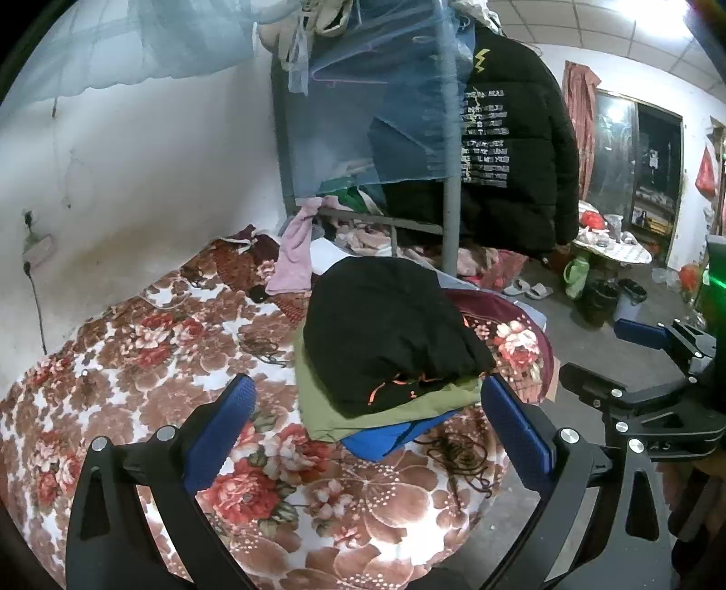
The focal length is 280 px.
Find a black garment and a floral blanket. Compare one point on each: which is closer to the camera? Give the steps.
Black garment: at (381, 320), depth ≈ 37.7 cm
Floral blanket: at (306, 515), depth ≈ 32.9 cm
Comparison: 32.9 < 37.7
Closer: floral blanket
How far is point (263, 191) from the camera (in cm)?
117.5
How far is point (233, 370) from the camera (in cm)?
64.1
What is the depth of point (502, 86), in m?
0.517
